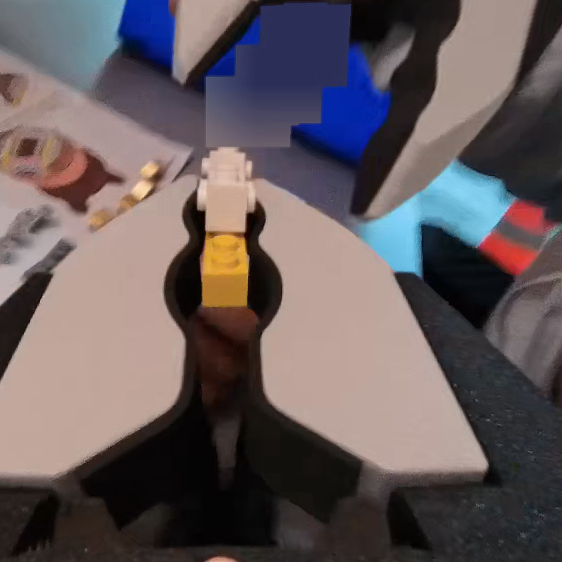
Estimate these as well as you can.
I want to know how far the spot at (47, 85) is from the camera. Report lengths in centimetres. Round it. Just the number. 32
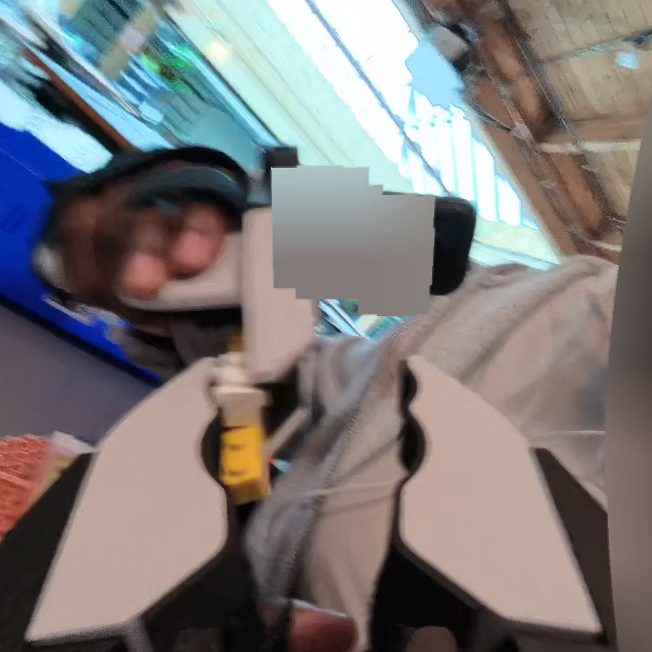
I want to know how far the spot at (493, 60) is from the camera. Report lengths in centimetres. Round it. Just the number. 402
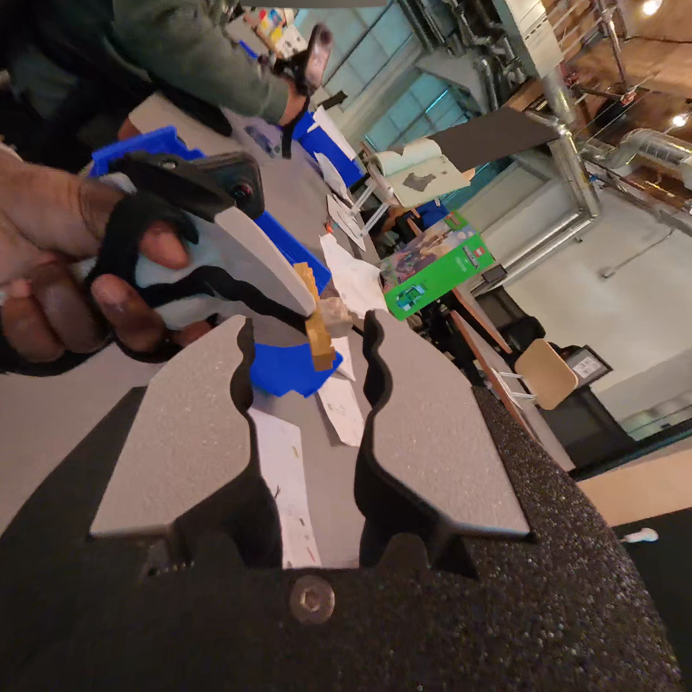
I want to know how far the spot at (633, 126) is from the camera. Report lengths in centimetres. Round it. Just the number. 476
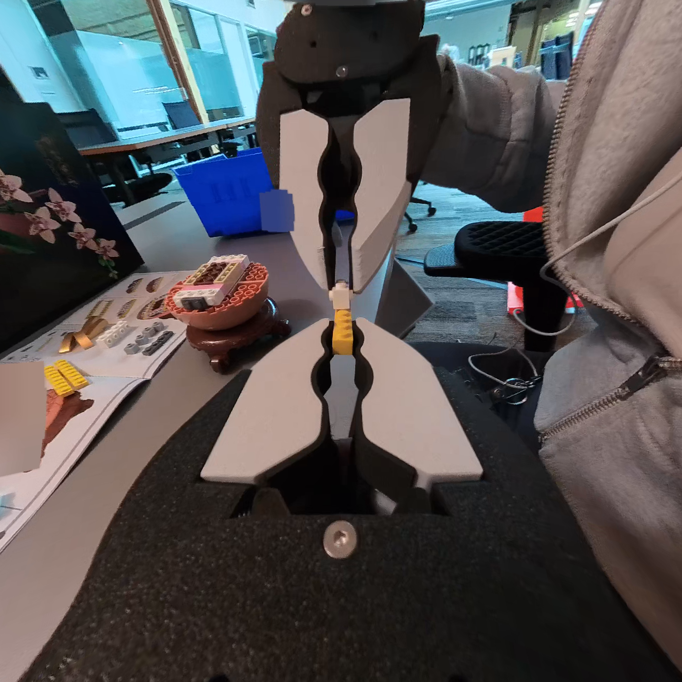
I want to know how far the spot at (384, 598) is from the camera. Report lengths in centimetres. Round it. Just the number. 4
